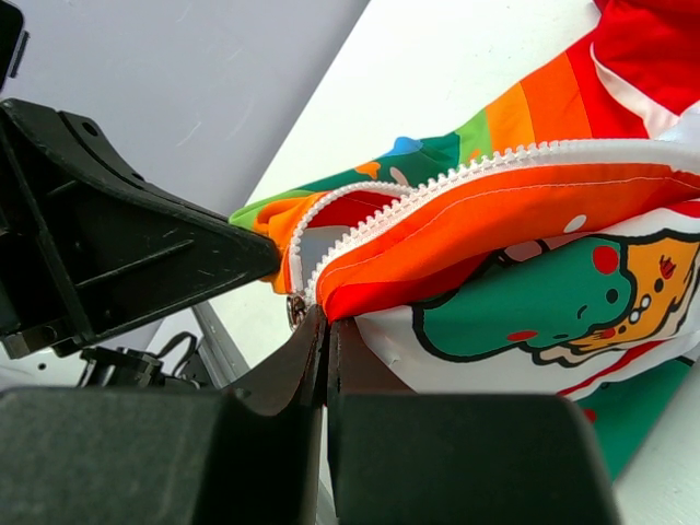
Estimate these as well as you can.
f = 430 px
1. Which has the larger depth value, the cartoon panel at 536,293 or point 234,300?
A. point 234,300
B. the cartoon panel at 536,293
A
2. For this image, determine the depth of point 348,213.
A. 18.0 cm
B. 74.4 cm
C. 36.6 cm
A
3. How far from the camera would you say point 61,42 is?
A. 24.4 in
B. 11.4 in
A
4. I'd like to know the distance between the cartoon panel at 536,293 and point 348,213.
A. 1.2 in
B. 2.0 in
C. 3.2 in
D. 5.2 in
C
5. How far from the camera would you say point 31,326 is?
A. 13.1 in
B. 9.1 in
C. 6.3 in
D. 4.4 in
C
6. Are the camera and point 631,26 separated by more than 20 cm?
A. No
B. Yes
B
